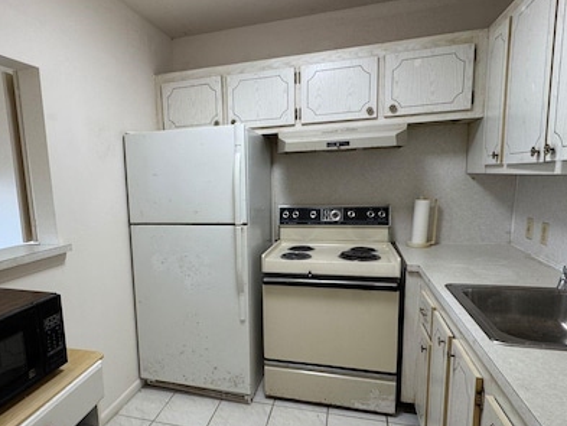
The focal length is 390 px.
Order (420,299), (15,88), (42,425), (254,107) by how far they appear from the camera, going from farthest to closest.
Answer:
(254,107) > (420,299) > (15,88) > (42,425)

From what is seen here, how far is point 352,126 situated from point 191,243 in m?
1.17

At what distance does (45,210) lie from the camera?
1727mm

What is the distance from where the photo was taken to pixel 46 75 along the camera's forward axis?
5.56 feet

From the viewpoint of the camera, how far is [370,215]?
2680mm

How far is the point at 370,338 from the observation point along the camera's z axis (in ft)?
7.12

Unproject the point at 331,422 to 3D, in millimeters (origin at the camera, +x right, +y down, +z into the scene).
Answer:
(255, 1179, 2164)

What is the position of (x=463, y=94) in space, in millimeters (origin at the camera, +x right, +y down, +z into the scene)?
(935, -619, 2269)

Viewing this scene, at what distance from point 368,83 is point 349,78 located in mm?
108

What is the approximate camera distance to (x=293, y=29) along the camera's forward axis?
9.01ft

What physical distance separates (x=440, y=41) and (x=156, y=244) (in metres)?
1.94

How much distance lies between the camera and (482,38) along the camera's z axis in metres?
2.23

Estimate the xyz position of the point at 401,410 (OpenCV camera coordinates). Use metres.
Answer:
(0.67, 1.15, 2.29)

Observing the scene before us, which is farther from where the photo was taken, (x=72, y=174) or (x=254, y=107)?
(x=254, y=107)

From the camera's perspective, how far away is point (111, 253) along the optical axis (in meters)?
2.14

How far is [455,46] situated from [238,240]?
60.3 inches

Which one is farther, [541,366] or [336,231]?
[336,231]

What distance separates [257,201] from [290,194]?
47 cm

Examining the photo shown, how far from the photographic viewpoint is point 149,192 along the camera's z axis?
2239mm

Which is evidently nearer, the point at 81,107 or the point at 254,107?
the point at 81,107

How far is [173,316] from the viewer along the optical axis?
2300mm

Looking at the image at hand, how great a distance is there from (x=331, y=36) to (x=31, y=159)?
2.00 meters

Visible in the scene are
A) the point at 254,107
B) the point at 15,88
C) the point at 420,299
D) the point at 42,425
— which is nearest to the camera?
the point at 42,425
